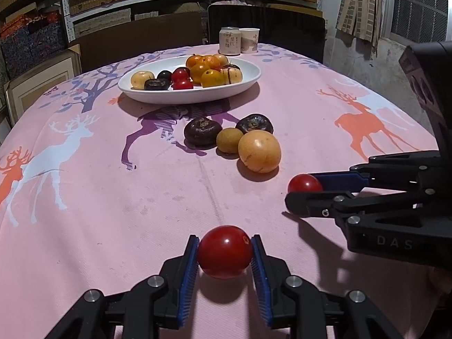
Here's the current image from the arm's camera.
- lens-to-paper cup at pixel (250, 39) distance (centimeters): 53
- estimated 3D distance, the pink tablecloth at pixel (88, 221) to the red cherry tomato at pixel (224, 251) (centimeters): 13
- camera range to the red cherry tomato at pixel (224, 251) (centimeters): 10
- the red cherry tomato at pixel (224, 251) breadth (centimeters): 3
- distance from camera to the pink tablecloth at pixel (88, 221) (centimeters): 16
